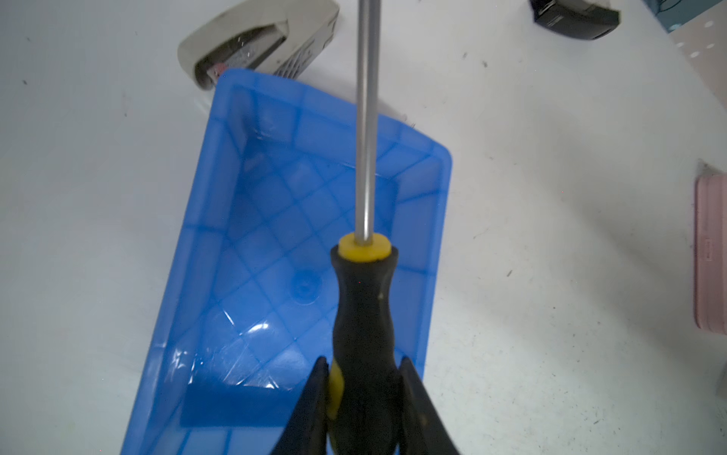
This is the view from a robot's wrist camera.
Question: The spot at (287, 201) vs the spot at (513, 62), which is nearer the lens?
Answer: the spot at (287, 201)

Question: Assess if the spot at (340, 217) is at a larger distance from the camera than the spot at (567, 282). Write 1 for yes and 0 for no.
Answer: 0

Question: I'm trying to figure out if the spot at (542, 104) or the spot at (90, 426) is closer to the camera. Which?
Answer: the spot at (90, 426)

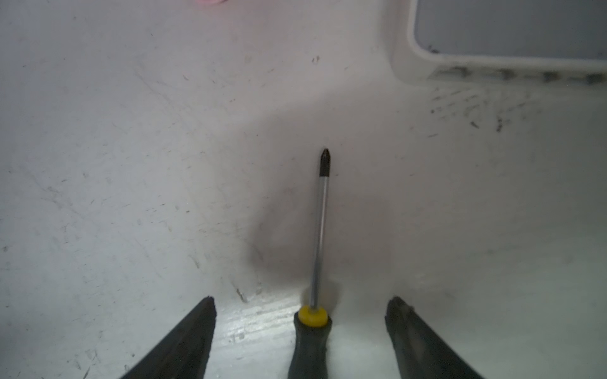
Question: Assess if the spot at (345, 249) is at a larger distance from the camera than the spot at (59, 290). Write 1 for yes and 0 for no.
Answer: 0

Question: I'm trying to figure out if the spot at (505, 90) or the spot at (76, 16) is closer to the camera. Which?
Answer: the spot at (505, 90)

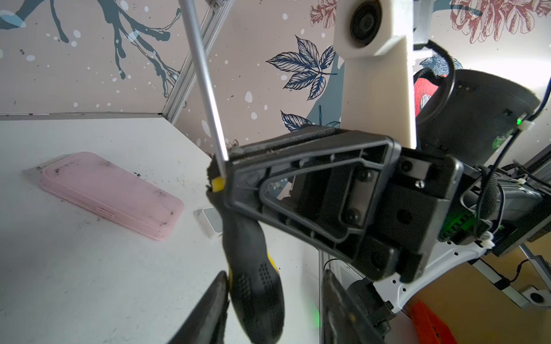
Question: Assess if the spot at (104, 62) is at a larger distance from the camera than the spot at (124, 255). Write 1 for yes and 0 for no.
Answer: 1

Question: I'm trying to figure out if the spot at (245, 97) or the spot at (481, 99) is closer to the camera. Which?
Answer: the spot at (481, 99)

